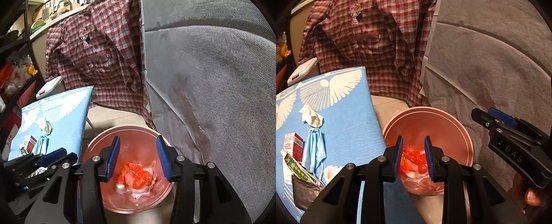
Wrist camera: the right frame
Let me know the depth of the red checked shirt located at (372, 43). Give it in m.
0.43 m.
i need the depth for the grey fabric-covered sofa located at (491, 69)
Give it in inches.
7 in.
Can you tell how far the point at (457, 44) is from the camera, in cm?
25 cm.
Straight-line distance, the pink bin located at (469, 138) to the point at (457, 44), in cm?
28 cm.
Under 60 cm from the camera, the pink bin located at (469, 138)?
Yes.
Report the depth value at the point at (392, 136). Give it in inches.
12 in.
